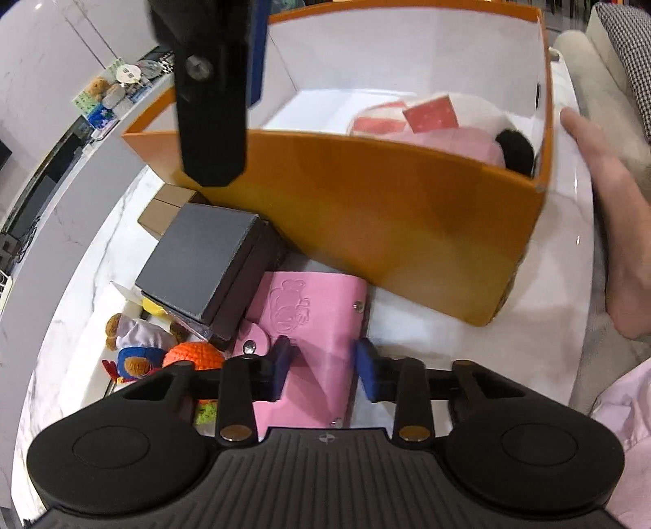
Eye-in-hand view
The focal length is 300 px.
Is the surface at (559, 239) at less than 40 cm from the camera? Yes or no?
Yes
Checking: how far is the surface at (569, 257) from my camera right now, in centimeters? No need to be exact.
15 cm
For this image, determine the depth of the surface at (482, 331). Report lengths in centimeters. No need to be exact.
15 cm
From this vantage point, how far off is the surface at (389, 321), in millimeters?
171 mm
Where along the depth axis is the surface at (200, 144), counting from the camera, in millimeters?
59 mm
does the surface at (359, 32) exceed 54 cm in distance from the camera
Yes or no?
No
